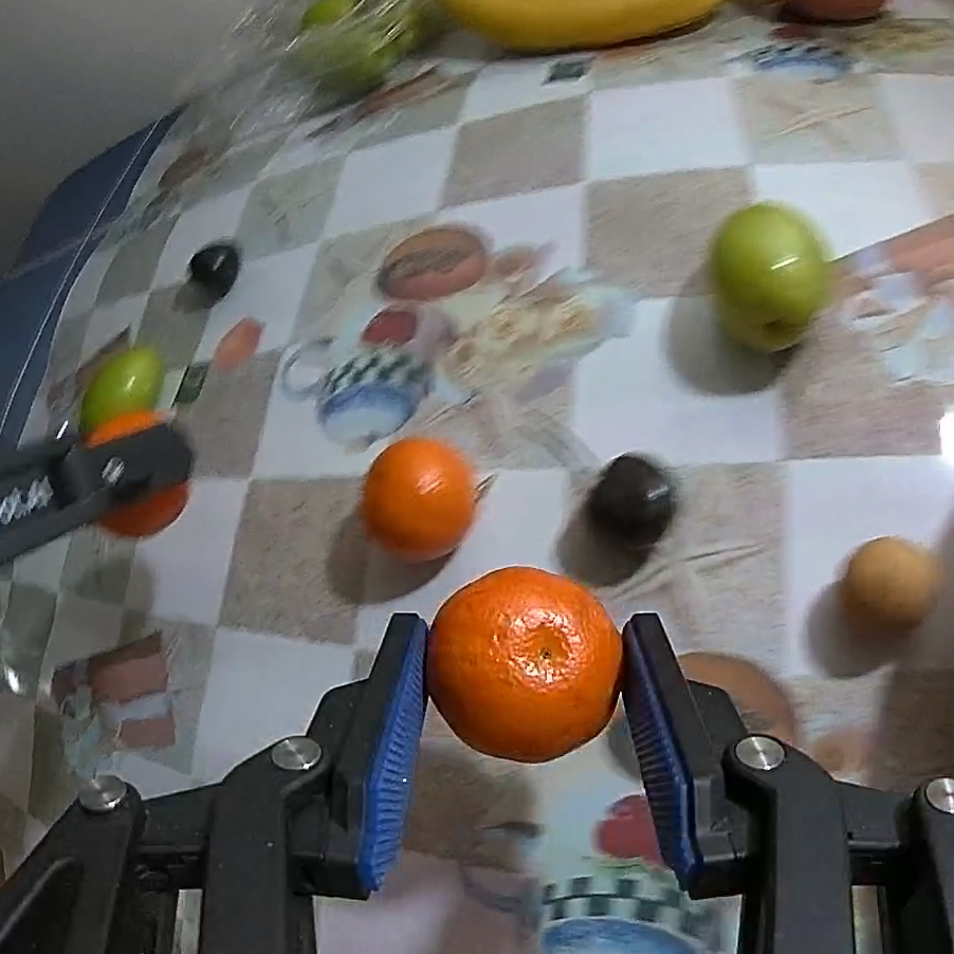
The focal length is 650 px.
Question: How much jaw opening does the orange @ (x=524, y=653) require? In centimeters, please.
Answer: I'd put it at 3.4 centimeters.

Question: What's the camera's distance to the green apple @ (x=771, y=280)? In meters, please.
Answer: Approximately 0.167 meters.

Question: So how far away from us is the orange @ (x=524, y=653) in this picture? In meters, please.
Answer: The orange @ (x=524, y=653) sits about 0.106 meters away.

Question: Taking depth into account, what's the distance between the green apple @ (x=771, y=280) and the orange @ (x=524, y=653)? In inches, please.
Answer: Around 4.9 inches.

